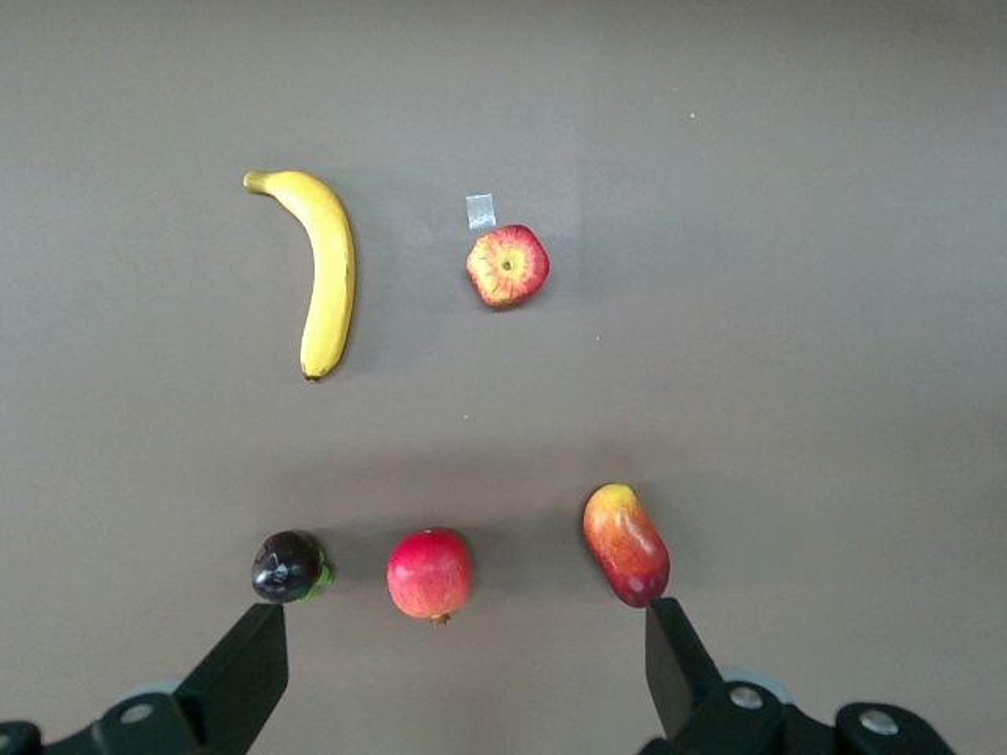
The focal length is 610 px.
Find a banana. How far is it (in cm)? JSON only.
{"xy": [309, 200], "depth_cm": 52.6}
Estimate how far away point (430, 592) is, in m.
0.526
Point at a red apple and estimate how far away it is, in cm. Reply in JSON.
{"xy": [509, 260], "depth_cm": 52.7}
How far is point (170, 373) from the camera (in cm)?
56.7
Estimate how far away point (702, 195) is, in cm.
56.8
